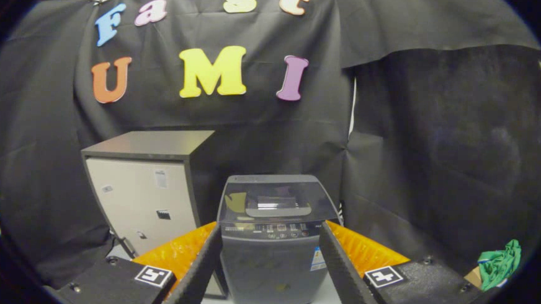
### what depth is the surface at (204, 38) at
Use metres.
0.504 meters

### How far away from the viewer does the surface at (432, 80) sit in metres?
0.381 meters

### What's the straight distance from the surface at (432, 80) over to the surface at (333, 62) in metres?
0.353 meters

### For this image, determine the depth of the surface at (200, 11). Use metres.
0.457 meters

### Depth of the surface at (185, 57) from the viewer in metres?
0.509 meters

